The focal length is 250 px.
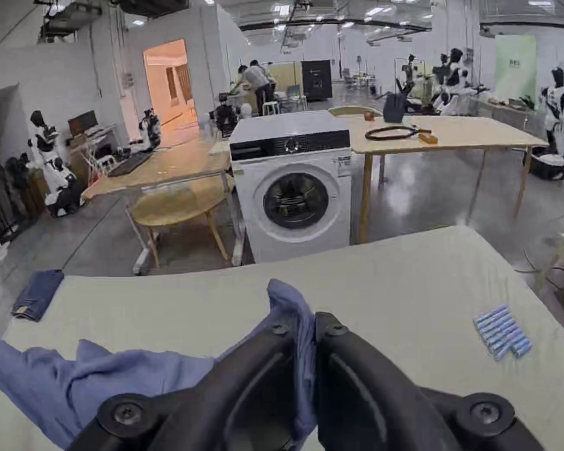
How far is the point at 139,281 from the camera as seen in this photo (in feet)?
2.660

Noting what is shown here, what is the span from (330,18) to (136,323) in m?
8.399

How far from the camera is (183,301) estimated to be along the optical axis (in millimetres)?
726

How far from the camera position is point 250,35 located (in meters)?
5.805

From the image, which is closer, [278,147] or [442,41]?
[278,147]

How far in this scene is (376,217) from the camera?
6.553 ft

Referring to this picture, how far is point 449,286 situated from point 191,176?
3.865 ft

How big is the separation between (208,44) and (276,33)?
2542mm

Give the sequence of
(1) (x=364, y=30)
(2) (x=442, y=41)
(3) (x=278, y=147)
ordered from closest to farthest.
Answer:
(3) (x=278, y=147)
(2) (x=442, y=41)
(1) (x=364, y=30)

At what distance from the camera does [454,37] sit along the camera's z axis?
11.718ft

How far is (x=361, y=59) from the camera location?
5877 mm

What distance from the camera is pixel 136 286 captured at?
0.789 meters

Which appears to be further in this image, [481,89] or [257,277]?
[481,89]

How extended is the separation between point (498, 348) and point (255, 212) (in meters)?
1.194

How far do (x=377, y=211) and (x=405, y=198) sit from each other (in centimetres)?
39.9

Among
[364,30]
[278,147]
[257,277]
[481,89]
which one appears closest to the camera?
[257,277]

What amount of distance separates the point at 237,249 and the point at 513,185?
10.107 ft

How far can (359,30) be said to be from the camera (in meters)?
5.389

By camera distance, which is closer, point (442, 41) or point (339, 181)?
point (339, 181)

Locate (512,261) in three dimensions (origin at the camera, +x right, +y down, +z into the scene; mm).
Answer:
(1694, 311, 1273)

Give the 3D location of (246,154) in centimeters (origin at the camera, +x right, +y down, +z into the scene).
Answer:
(-17.1, -33.2, 111.2)

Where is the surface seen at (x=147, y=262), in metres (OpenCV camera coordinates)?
(-1.034, 0.297, 1.707)

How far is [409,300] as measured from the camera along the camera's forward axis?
23.87 inches
